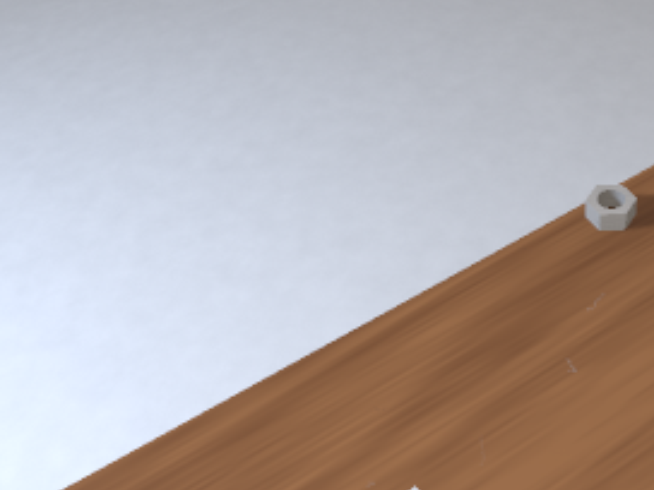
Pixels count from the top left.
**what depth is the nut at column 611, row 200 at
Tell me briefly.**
Estimated at 0.33m.

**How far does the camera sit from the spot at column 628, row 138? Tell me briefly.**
1.72m.

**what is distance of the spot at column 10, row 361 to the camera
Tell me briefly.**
It's 1.64m away.

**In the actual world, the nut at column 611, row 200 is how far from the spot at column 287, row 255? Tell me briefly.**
About 1.37m apart.

